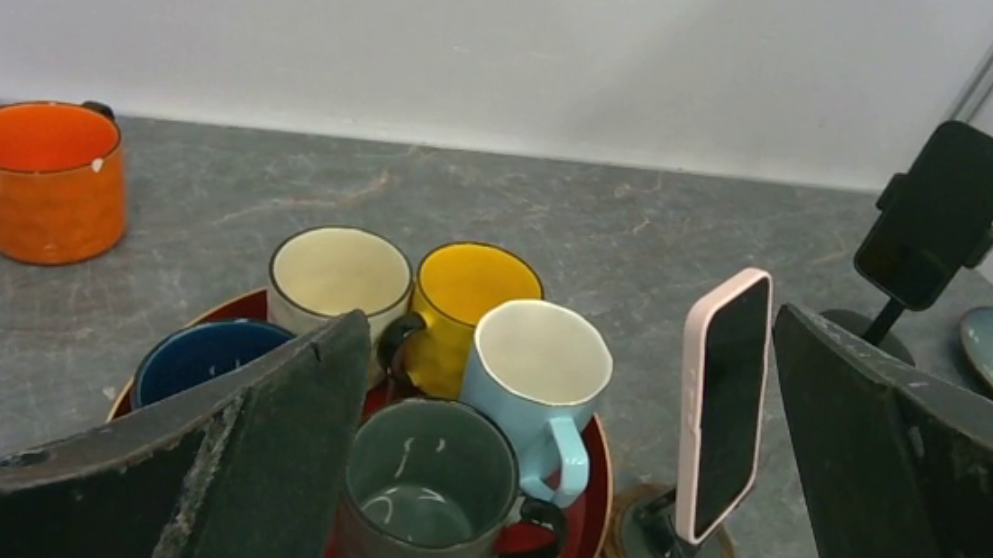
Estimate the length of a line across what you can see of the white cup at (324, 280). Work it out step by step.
True span: about 8.7 cm
Opposite edges: (270, 275), (411, 288)
Span in the image = sqrt((411 - 270)^2 + (288 - 275)^2) = 142 px
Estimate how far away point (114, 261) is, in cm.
51.5
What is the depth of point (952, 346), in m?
0.76
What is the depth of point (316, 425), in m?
0.12
